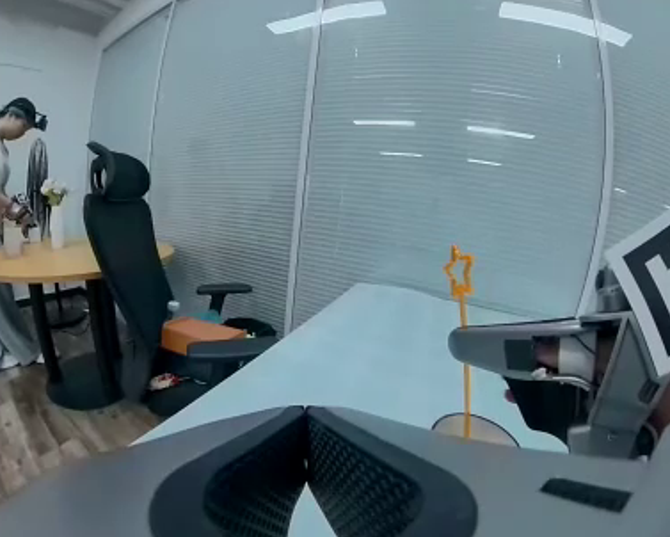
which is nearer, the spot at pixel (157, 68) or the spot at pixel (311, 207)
the spot at pixel (311, 207)
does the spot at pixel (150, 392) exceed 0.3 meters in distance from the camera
yep
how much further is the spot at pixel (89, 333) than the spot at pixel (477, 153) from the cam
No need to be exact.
0.72 meters
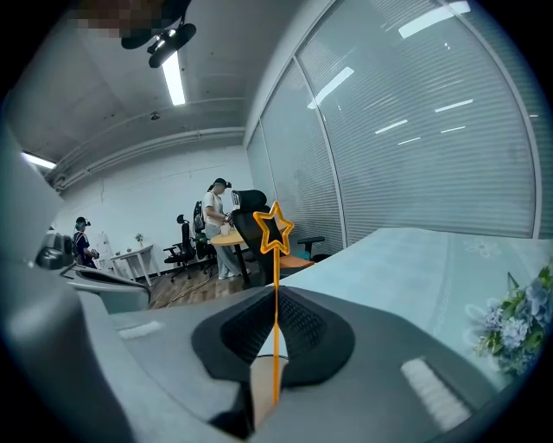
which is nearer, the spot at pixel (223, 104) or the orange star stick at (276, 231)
the orange star stick at (276, 231)
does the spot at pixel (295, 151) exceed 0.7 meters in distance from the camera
yep
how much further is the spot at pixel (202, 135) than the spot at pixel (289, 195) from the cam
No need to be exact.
0.66 meters
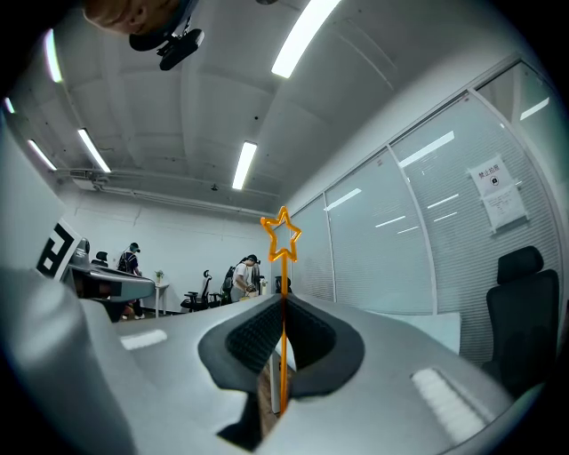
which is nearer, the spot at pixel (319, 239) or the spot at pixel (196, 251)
the spot at pixel (319, 239)
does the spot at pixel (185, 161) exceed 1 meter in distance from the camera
yep
